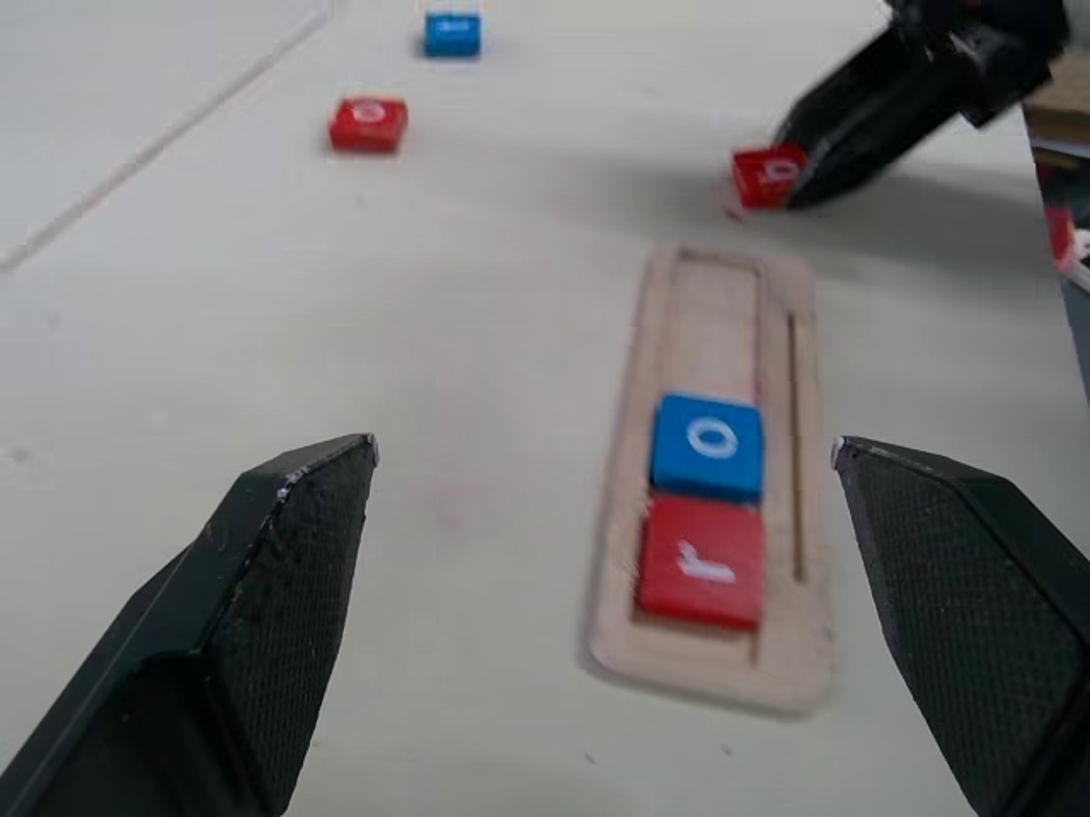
width (the red block near (702, 562)) - 3.0 cm.
object width the blue tile near (709, 441) - 3.1 cm.
the wooden tray near (724, 324) grasp width - 5.9 cm.
farther of the blue tile near (709, 441) and the wooden tray near (724, 324) - The wooden tray.
range the wooden tray near (724, 324) to the red block near (702, 562) - 9.9 cm.
